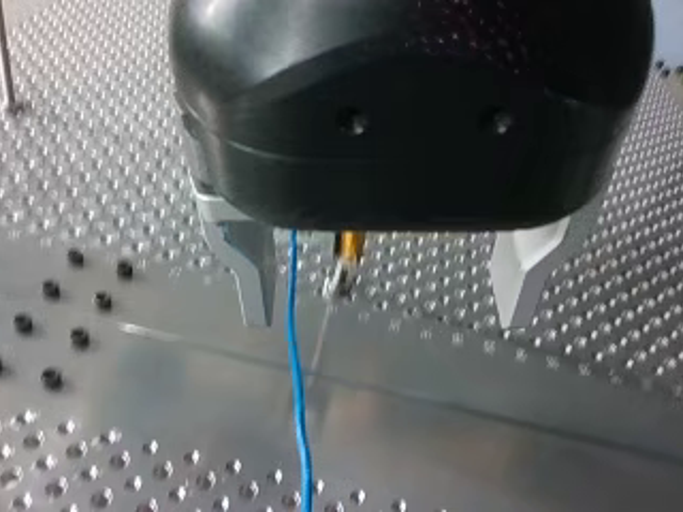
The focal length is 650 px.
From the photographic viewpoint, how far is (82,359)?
334 mm

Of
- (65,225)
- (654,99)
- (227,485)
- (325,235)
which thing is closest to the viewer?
(227,485)

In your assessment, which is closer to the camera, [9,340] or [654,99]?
[9,340]

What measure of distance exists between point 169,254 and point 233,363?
0.100 meters

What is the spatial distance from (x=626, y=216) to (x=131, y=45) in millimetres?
491

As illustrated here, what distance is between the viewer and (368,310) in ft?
1.337

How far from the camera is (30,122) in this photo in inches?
19.75

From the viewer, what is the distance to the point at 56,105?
52.8 cm

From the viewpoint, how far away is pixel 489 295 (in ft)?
1.455

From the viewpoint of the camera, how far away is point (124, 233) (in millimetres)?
420

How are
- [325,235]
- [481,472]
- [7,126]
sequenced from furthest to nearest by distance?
[7,126], [325,235], [481,472]

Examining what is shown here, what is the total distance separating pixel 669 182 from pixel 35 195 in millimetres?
559

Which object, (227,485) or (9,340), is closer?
(227,485)

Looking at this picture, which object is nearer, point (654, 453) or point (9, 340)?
point (9, 340)

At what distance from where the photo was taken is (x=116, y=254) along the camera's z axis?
40.3 cm

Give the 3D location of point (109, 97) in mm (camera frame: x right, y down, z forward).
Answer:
(-197, -135, 557)

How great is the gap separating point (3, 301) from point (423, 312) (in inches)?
9.68

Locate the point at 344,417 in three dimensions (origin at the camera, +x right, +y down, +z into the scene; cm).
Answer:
(0.2, 8.4, 33.8)

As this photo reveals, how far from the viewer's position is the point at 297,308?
1.300ft

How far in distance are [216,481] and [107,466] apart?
0.161ft

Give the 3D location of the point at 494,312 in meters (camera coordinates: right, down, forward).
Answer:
(0.101, 0.037, 0.430)

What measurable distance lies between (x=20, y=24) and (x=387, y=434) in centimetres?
54.8

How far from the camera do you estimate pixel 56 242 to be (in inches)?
15.78
